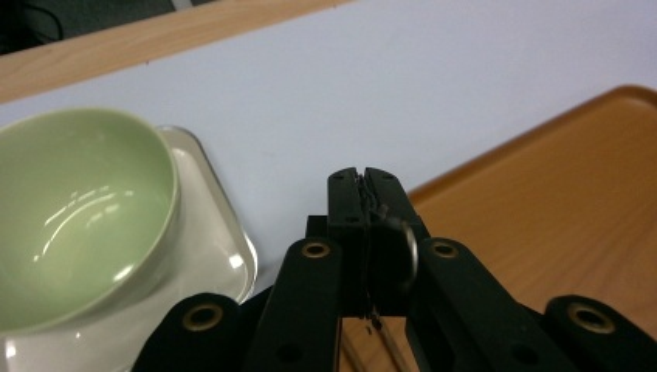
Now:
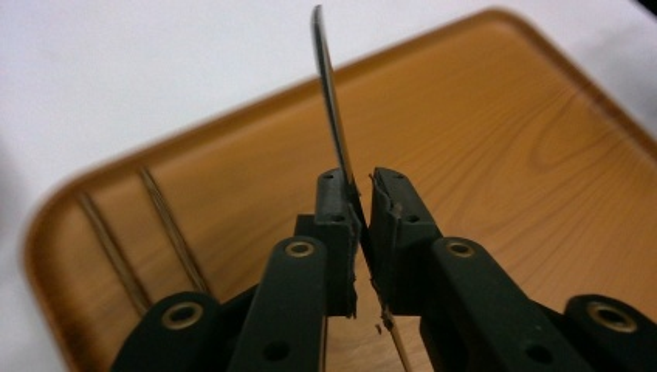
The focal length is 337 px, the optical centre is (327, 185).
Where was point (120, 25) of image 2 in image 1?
[309, 128]
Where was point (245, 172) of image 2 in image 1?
hidden
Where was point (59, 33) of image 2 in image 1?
[273, 138]
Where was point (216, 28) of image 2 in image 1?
[376, 125]
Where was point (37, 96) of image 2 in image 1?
[265, 186]
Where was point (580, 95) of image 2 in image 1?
out of view
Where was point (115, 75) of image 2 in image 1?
[310, 167]
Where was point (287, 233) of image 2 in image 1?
hidden
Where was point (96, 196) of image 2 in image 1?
hidden
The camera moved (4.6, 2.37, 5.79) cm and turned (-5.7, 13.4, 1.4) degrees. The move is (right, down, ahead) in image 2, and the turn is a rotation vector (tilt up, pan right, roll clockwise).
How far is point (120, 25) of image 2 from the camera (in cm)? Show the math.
Match in image 1: (309, 128)
Lens distortion: small
Without the rotation = (309, 128) rotated by (5.7, -13.4, -1.4) degrees = (224, 91)
Shift in x = 224 - 120 = 104 px
Pixels from centre = 224 - 327 = -103 px
Depth = (focal length * move right - pixels from centre * move ahead) / shift = (337 * 4.6 - (-103) * 5.79) / 104 = (1550.2 - (-596.37)) / 104 = 2146.57 / 104 = 20.6 cm
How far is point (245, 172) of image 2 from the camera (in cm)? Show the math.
Match in image 1: hidden, so can't triangulate
Estimated depth ~ 17.4 cm
